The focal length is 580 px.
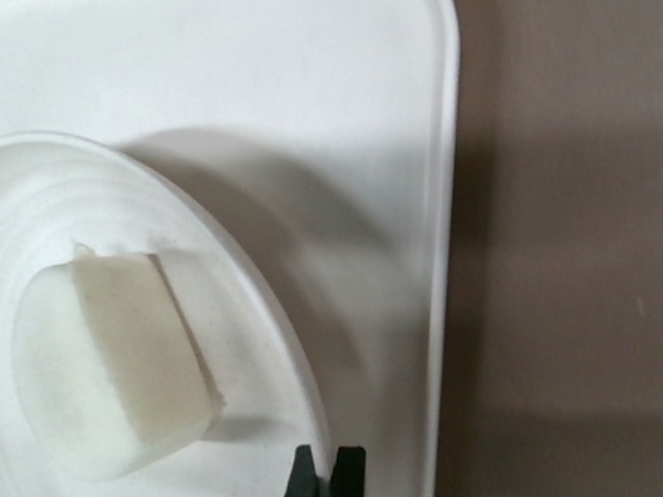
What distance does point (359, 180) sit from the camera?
0.543ft

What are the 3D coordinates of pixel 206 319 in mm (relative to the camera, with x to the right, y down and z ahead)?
(-40, 23, 187)

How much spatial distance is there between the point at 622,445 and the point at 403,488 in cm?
6.5

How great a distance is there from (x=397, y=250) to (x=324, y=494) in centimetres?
6.7

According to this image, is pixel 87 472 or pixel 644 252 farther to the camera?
pixel 87 472

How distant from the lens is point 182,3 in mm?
187

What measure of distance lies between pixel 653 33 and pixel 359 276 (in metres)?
0.097

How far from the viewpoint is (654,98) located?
0.130 m

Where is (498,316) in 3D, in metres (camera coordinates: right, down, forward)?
(0.046, 0.019, 0.154)

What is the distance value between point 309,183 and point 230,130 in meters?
0.032

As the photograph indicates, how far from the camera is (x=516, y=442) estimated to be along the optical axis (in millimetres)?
157

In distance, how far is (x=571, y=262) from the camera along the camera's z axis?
0.144 metres

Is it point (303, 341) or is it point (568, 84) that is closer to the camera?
point (568, 84)

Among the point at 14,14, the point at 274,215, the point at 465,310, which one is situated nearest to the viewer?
the point at 465,310

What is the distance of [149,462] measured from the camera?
0.174 metres

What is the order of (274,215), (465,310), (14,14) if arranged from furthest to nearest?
(14,14) → (274,215) → (465,310)

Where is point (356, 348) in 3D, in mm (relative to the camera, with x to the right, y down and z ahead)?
(8, 30, 174)

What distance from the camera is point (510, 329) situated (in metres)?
0.153

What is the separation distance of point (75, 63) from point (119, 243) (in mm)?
69

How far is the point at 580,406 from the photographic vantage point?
0.483ft

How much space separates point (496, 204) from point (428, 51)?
44mm

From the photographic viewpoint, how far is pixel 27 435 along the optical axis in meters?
0.235

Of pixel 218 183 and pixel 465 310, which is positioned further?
pixel 218 183
